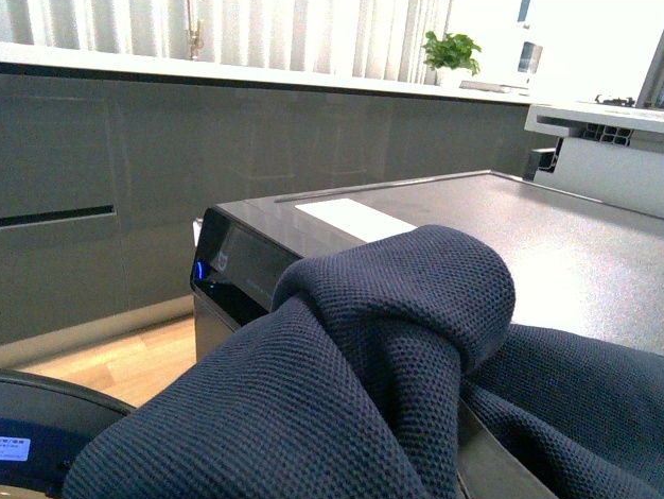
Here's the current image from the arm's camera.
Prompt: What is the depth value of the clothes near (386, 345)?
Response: 0.071m.

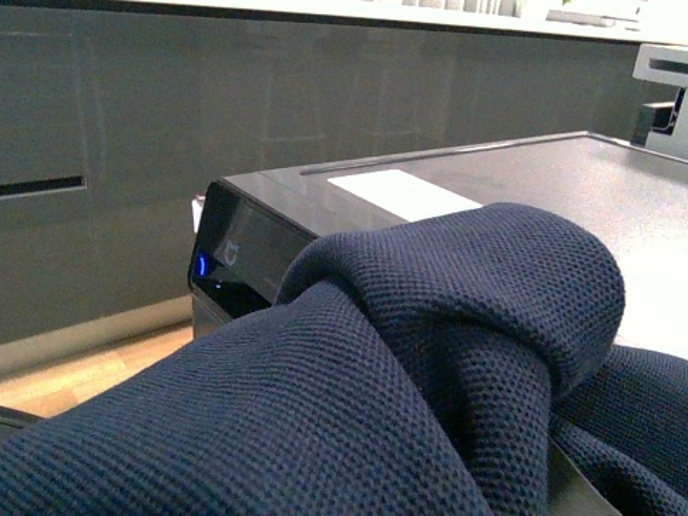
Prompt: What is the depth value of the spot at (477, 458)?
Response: 0.066m.

